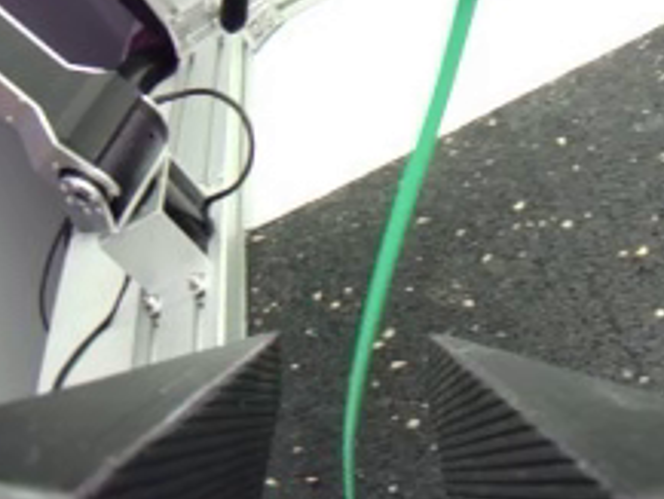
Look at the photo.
(1) Can you tell how far point (637, 200) is from the camera?
Solution: roughly 35.3 centimetres
(2) Camera distance of point (469, 133)?
Solution: roughly 45.9 centimetres
(3) How far away from the viewer does point (188, 4) sit?
Solution: roughly 74.6 centimetres
